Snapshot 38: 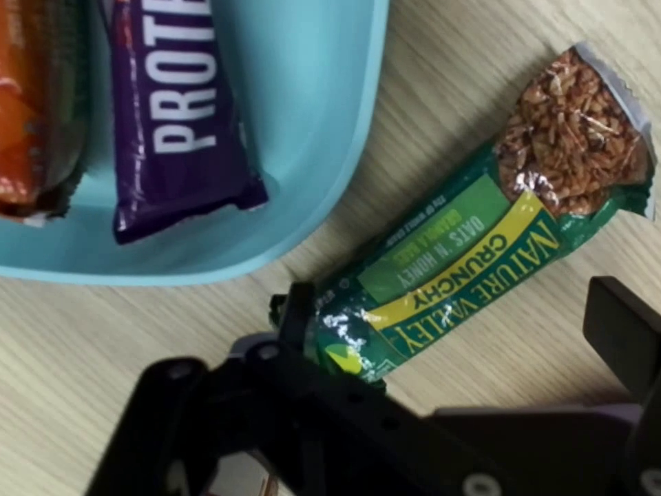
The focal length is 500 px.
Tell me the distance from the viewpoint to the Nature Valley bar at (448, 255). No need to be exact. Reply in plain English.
I'd say 0.16 metres.
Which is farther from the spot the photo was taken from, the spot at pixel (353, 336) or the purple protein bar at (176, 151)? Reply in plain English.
The spot at pixel (353, 336) sits farther back.
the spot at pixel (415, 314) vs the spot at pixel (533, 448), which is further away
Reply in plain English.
Probably the spot at pixel (415, 314).
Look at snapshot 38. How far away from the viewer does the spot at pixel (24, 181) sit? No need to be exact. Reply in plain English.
0.14 metres, roughly.
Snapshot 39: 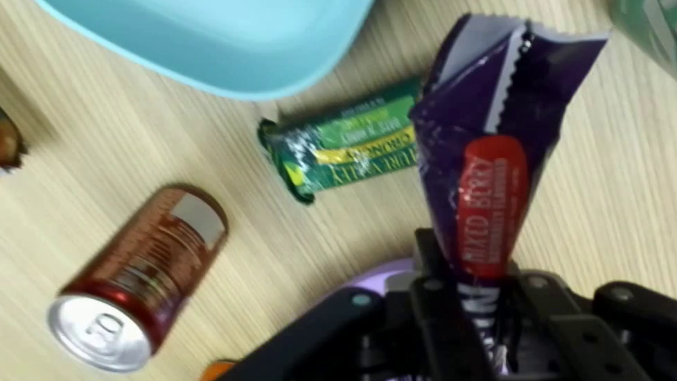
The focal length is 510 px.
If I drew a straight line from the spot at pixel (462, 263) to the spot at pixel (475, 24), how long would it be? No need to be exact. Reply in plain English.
Best guess: 0.06 metres.
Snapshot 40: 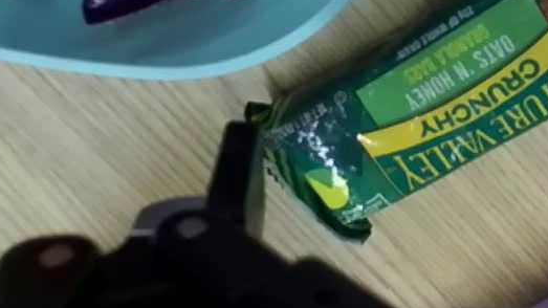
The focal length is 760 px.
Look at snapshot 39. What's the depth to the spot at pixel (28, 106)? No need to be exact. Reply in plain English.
The depth is 0.32 metres.
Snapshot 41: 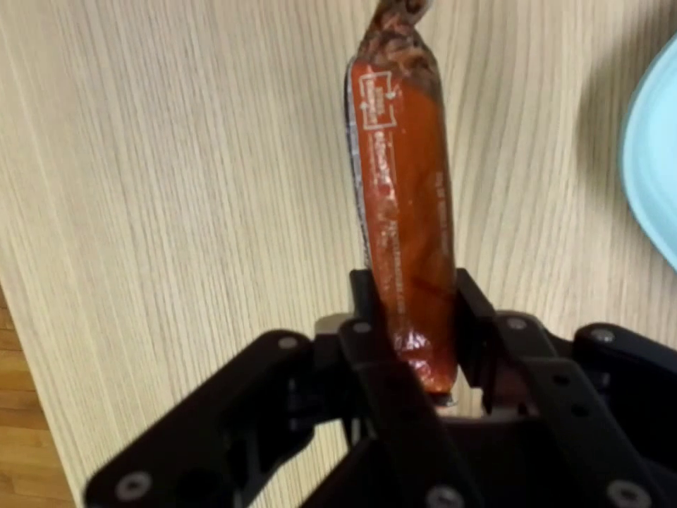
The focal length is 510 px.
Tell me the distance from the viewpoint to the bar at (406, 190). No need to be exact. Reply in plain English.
Close to 0.14 metres.
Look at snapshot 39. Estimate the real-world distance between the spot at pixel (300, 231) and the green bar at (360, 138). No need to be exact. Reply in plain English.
The distance is about 0.09 metres.
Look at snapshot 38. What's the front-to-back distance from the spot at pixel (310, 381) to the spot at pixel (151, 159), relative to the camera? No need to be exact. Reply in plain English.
About 0.04 metres.
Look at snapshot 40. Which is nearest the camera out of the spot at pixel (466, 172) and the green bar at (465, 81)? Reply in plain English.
The green bar at (465, 81) sits closer.
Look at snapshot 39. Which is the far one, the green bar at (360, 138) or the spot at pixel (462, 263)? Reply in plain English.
The more distant is the green bar at (360, 138).
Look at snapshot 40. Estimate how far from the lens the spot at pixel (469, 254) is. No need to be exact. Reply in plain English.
0.25 metres from the camera.
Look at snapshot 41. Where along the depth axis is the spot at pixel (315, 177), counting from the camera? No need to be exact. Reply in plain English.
0.27 metres from the camera.
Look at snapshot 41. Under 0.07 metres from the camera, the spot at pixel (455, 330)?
No
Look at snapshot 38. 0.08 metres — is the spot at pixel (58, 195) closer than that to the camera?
No
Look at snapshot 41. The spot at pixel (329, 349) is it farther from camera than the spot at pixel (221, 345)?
No
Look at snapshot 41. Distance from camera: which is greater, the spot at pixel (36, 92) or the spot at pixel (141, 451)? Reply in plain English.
The spot at pixel (36, 92), I'd say.
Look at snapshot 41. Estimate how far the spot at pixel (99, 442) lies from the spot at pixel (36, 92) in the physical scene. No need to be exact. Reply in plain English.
Best guess: 0.23 metres.
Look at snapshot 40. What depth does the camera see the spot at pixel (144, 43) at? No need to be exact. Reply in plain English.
Looks like 0.20 metres.
